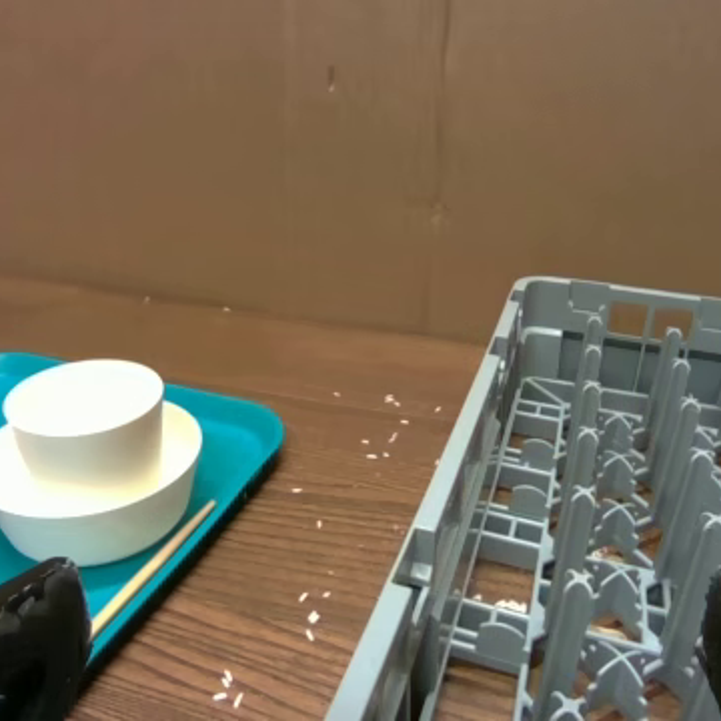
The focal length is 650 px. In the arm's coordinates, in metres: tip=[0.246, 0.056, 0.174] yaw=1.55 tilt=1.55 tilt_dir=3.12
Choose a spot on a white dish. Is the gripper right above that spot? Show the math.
White dish: at (93, 523)
Where the gripper would land: below the picture
Gap right in the picture ≈ -0.143 m
Gap up in the picture ≈ 0.180 m
Picture right, in the arm's axes = (cos(yaw), sin(yaw)) = (cos(1.55), sin(1.55)) = (0.021, 1.000)
Picture up, in the arm's axes = (-sin(yaw), cos(yaw)) = (-1.000, 0.021)
Move = gap right * picture right + gap up * picture up = -0.143 * (0.021, 1.000) + 0.180 * (-1.000, 0.021) = (-0.183, -0.139) m
Goal = tip + move = (0.246, 0.056) + (-0.183, -0.139) = (0.063, -0.083) m
Distance to move = sqrt((-0.183)^2 + (-0.139)^2) = 0.230 m
Lined up (within 0.02 m)? 0.230 >= 0.02, so no
